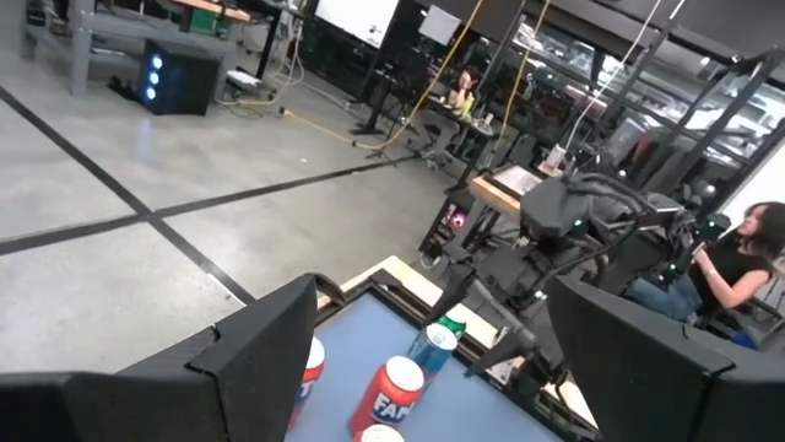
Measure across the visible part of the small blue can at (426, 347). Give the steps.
True size ≈ 5.4 cm
Edge pixels: (416, 339), (444, 362)
Apparent size = √((444 - 416)² + (362 - 339)²) = 36 px
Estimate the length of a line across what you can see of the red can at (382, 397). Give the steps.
True size ≈ 6.2 cm
Edge pixels: (367, 388), (408, 412)
Apparent size = √((408 - 367)² + (412 - 388)²) = 48 px
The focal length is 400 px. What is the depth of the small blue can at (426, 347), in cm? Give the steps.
Distance = focal length · true size / apparent size = 400 · 5.4 / 36 = 60.0 cm
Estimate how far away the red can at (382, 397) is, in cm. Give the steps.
Distance = focal length · true size / apparent size = 400 · 6.2 / 48 = 51.7 cm
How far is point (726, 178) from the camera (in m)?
3.768
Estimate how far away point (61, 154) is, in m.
2.072
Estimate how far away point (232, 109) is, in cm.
357.8
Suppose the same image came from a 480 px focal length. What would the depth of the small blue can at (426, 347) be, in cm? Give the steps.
Distance = focal length · true size / apparent size = 480 · 5.4 / 36 = 72.0 cm
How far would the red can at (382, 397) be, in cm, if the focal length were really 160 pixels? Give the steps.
Distance = focal length · true size / apparent size = 160 · 6.2 / 48 = 20.7 cm
